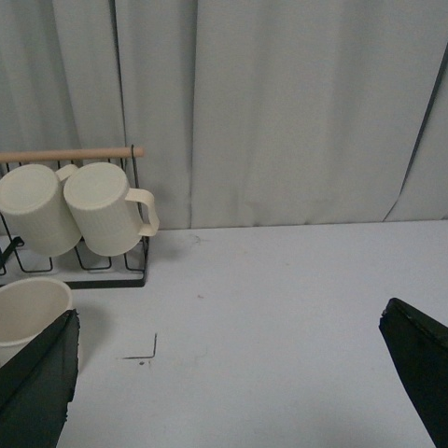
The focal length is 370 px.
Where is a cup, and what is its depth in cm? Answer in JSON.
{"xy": [101, 198], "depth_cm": 41.1}
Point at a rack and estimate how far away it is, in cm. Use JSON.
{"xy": [90, 266], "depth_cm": 54.0}
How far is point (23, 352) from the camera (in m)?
0.08
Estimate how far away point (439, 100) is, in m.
0.50
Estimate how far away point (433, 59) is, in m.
0.47
